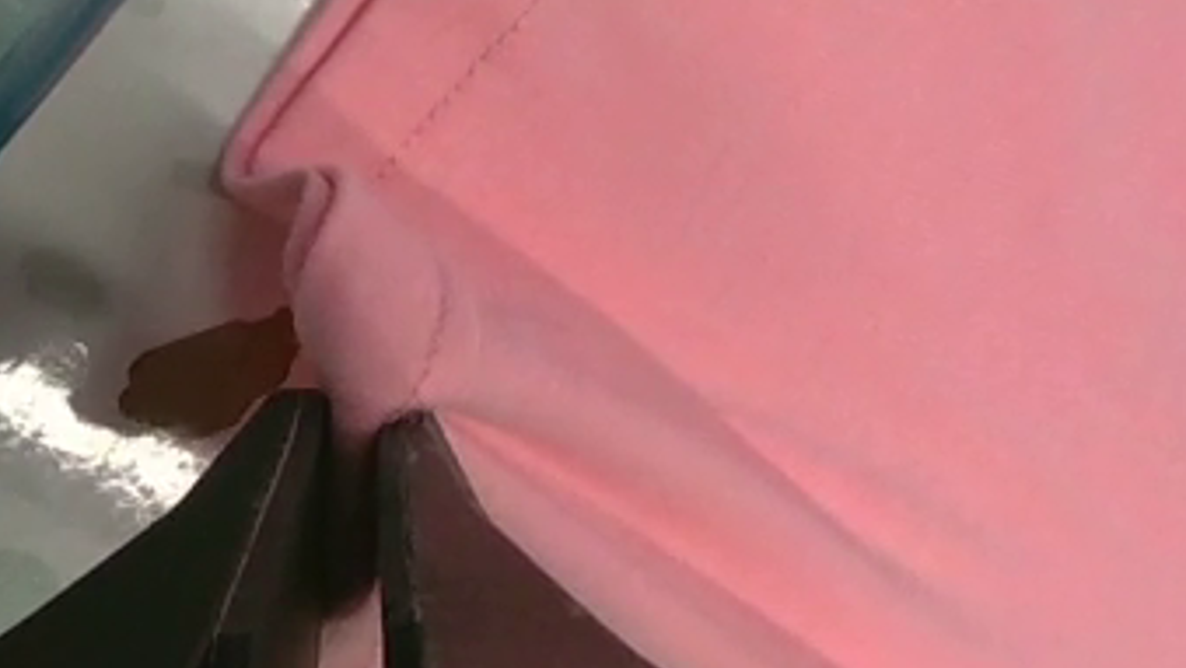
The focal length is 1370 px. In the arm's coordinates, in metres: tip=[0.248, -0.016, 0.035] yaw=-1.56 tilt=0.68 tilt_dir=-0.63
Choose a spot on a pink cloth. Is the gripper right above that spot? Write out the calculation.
Pink cloth: pixel (904, 134)
Spot straight below the gripper: (259, 328)
Error right in the image ≈ 0.107 m
Error up in the image ≈ 0.014 m
Image right, in the arm's axes = (cos(yaw), sin(yaw)) = (cos(-1.56), sin(-1.56)) = (0.011, -1.000)
Image up, in the arm's axes = (-sin(yaw), cos(yaw)) = (1.000, 0.011)
Move = error right × image right + error up × image up = 0.107 × (0.011, -1.000) + 0.014 × (1.000, 0.011) = (0.015, -0.107) m
New position = tip + move = (0.248, -0.016) + (0.015, -0.107) = (0.263, -0.123) m
Distance to move = √(0.015² + (-0.107)²) = 0.108 m
Lined up (within 0.02 m)? 0.108 ≥ 0.02, so no
